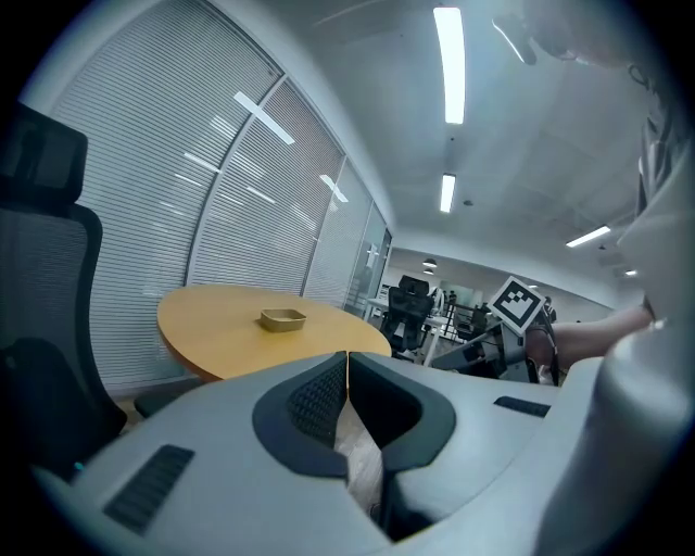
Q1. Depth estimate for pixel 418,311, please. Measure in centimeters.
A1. I'd estimate 186.6 centimeters.

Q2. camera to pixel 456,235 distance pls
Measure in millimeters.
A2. Pixel 456,235 sits about 4322 millimeters away.

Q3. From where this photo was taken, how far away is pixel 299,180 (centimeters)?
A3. Maybe 138.9 centimeters.

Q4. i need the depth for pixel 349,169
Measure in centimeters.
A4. Approximately 206.5 centimeters.

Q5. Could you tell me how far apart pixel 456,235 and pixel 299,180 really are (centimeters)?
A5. roughly 473.4 centimeters

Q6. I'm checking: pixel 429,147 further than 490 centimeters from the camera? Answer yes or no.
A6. No.

